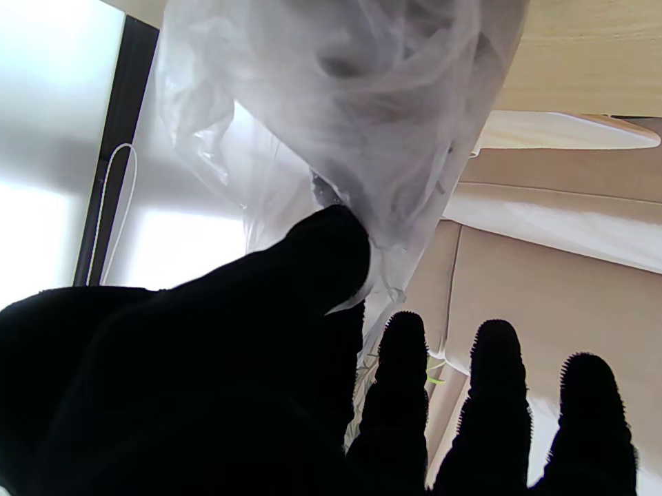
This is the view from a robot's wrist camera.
Estimate the true distance between the spot at pixel 603,326 and the spot at pixel 107,182.
[a] 0.967 metres
[b] 0.679 metres
Answer: a
Need to know how much deeper the spot at pixel 210,223 is than the spot at pixel 603,326.
[a] 0.607 metres
[b] 0.282 metres
[c] 1.306 metres
[d] 0.131 metres
Answer: a
depth from camera for the spot at pixel 107,182
[a] 1.477 metres
[b] 0.865 metres
[c] 0.507 metres
Answer: b
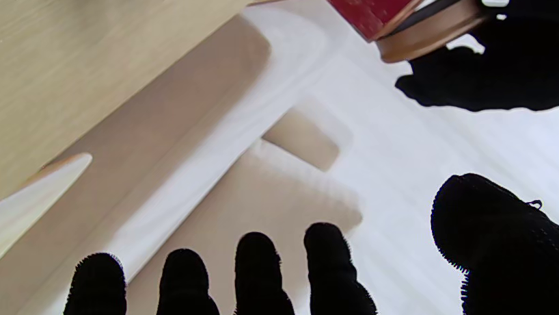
Estimate the true distance between the spot at pixel 14,292 and the spot at pixel 307,116.
[a] 0.476 metres
[b] 1.560 metres
[c] 0.862 metres
[d] 0.263 metres
Answer: a
Need to know how much deeper the spot at pixel 278,3 is than the spot at pixel 14,292.
[a] 0.282 metres
[b] 0.435 metres
[c] 0.182 metres
[d] 0.118 metres
Answer: a
depth from camera for the spot at pixel 37,116
[a] 0.353 metres
[b] 0.247 metres
Answer: a
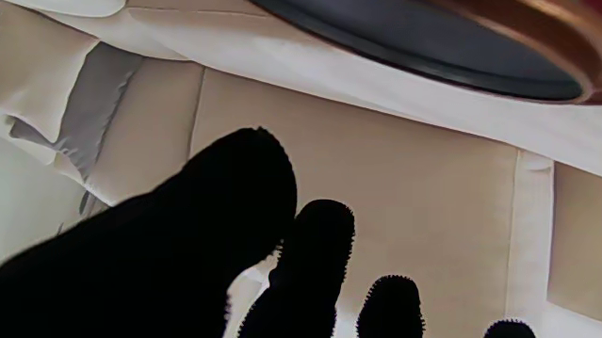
Estimate the true distance between the spot at pixel 585,274 and the spot at pixel 462,146.
[a] 0.158 metres
[b] 0.104 metres
[c] 0.068 metres
Answer: a
Need to know how much deeper the spot at pixel 246,51 is than the spot at pixel 462,146.
[a] 0.101 metres
[b] 0.048 metres
Answer: a
depth from camera for the spot at pixel 571,304
[a] 0.149 metres
[b] 0.257 metres
[c] 0.445 metres
Answer: c
